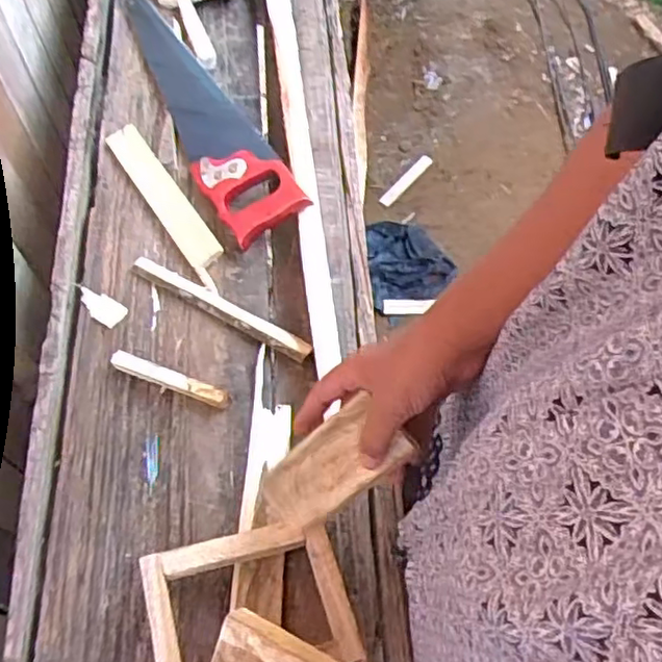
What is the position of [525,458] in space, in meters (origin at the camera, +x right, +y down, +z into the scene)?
(0.081, 0.054, 0.287)

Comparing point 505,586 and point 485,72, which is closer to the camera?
point 505,586

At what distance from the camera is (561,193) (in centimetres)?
40.5

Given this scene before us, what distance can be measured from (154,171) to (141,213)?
0.186 ft

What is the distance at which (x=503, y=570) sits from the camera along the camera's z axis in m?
0.29

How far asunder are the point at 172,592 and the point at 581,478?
0.42 m

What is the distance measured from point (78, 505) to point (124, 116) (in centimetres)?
49.2

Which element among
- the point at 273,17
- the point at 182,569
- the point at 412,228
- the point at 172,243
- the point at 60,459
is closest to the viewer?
the point at 182,569

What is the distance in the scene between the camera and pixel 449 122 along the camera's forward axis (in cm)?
162.3

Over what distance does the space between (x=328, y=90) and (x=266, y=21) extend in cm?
14.1

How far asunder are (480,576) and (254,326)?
1.426 feet

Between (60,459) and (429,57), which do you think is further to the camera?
(429,57)

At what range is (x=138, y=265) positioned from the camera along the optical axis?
741mm

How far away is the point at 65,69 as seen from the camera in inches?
44.39

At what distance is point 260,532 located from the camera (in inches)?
22.37

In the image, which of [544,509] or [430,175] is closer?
[544,509]

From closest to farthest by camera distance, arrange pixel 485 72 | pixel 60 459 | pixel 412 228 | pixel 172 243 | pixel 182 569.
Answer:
pixel 182 569 → pixel 60 459 → pixel 172 243 → pixel 412 228 → pixel 485 72

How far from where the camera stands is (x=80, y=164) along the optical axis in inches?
32.00

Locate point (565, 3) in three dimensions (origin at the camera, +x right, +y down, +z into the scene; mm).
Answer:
(684, -954, 1993)

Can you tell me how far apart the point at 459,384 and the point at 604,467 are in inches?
10.13

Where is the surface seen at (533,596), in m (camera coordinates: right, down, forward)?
(0.077, 0.102, 0.261)

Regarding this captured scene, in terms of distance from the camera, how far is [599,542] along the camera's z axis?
24.5 centimetres

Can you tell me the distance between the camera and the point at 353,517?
61.6 cm
